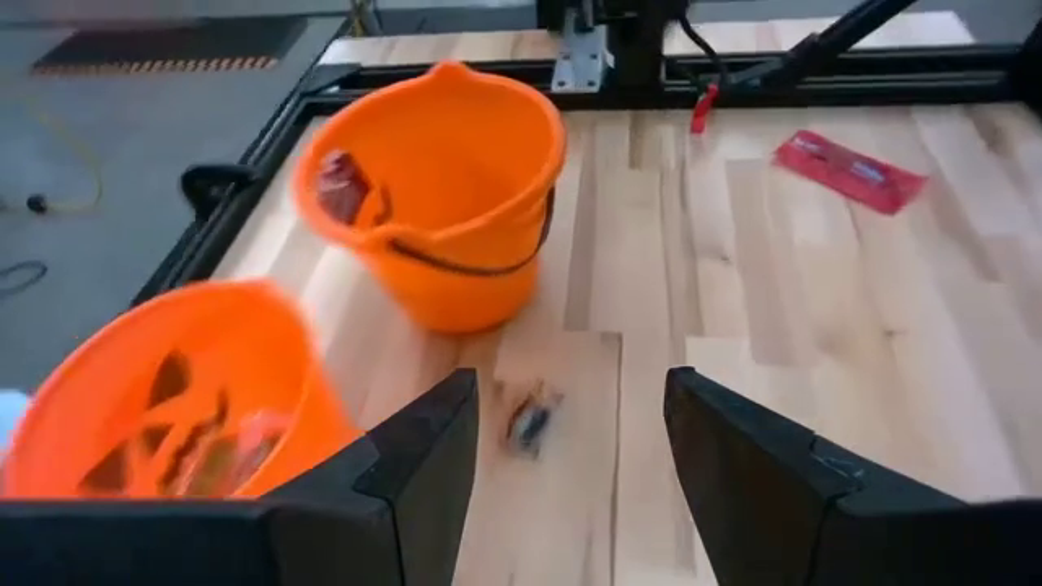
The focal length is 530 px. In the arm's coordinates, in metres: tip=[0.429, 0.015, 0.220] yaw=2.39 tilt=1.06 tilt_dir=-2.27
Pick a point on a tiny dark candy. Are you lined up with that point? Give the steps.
Tiny dark candy: pixel (529, 419)
Where the gripper would land if it went straight down: below the image
Error right in the image ≈ -0.028 m
Error up in the image ≈ 0.106 m
Image right, in the arm's axes = (cos(yaw), sin(yaw)) = (cos(2.39), sin(2.39)) = (-0.731, 0.683)
Image up, in the arm's axes = (-sin(yaw), cos(yaw)) = (-0.683, -0.731)
Move = error right × image right + error up × image up = -0.028 × (-0.731, 0.683) + 0.106 × (-0.683, -0.731) = (-0.052, -0.097) m
Goal = tip + move = (0.429, 0.015) + (-0.052, -0.097) = (0.377, -0.082) m
Length of the move = √((-0.052)² + (-0.097)²) = 0.110 m
Lined up (within 0.02 m)? 0.110 ≥ 0.02, so no
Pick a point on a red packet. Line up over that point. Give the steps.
Red packet: pixel (339, 184)
Where the gripper would land if it went straight down: below the image
Error right in the image ≈ -0.147 m
Error up in the image ≈ 0.233 m
Image right, in the arm's axes = (cos(yaw), sin(yaw)) = (cos(2.39), sin(2.39)) = (-0.731, 0.683)
Image up, in the arm's axes = (-sin(yaw), cos(yaw)) = (-0.683, -0.731)
Move = error right × image right + error up × image up = -0.147 × (-0.731, 0.683) + 0.233 × (-0.683, -0.731) = (-0.052, -0.271) m
Goal = tip + move = (0.429, 0.015) + (-0.052, -0.271) = (0.377, -0.256) m
Length of the move = √((-0.052)² + (-0.271)²) = 0.276 m
Lined up to begin with (within 0.02 m)? 0.276 ≥ 0.02, so no
